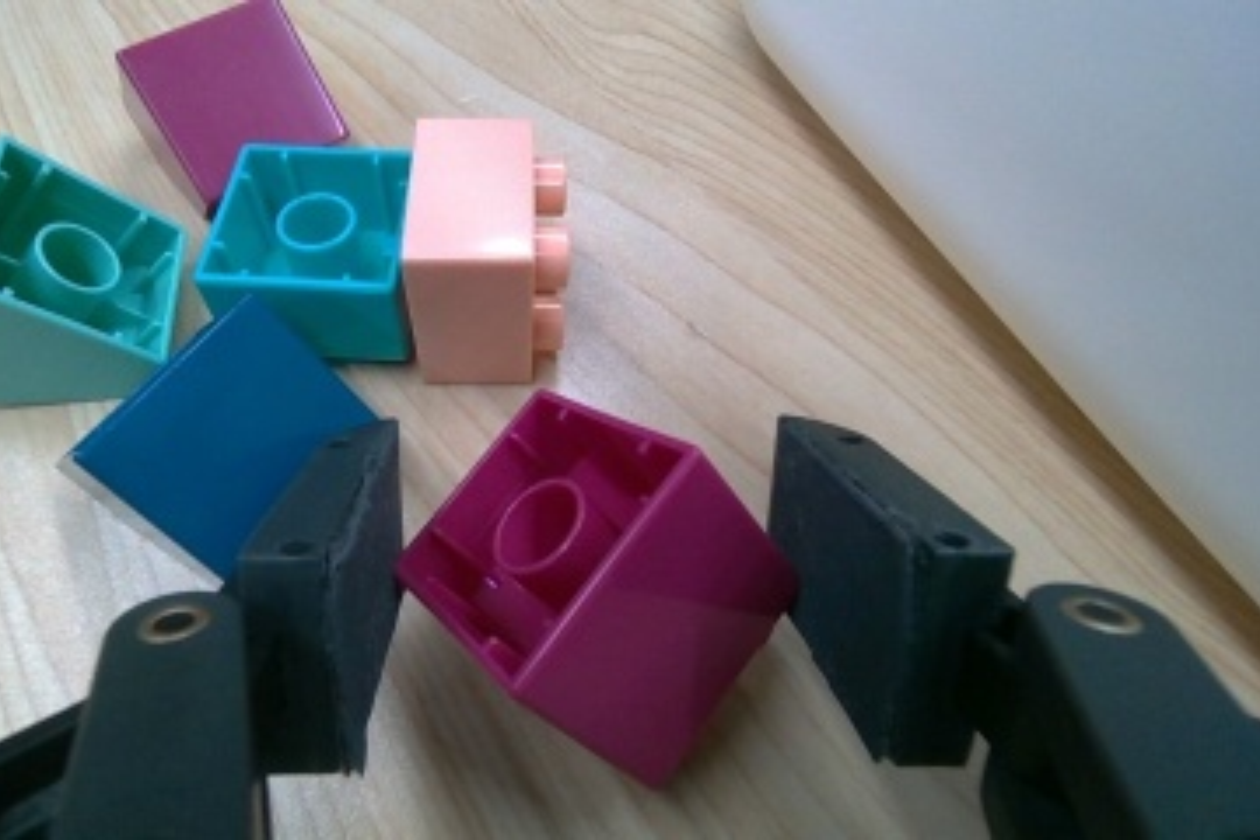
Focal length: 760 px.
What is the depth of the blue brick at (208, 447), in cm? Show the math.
Actual size ≈ 3.1 cm
Edges: (144, 519), (304, 343)
Size in the image = √((304 − 144)² + (519 − 343)²) = 238 px
Depth = focal length × actual size ÷ size in the image = 760 × 3.1 ÷ 238 = 9.9 cm
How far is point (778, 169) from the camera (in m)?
0.16
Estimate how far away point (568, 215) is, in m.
0.15
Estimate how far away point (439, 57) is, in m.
0.18
